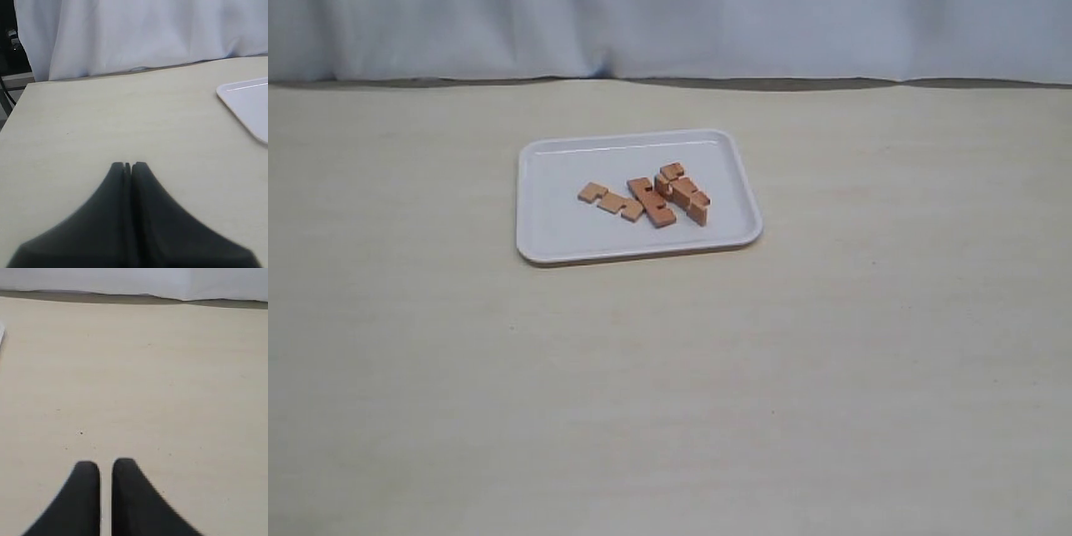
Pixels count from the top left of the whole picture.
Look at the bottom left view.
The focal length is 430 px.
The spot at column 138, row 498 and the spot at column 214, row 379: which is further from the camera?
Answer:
The spot at column 214, row 379
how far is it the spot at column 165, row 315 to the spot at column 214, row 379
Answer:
7.0 inches
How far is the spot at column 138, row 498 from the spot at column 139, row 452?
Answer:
12.1 inches
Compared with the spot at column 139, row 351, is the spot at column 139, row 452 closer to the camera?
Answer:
Yes
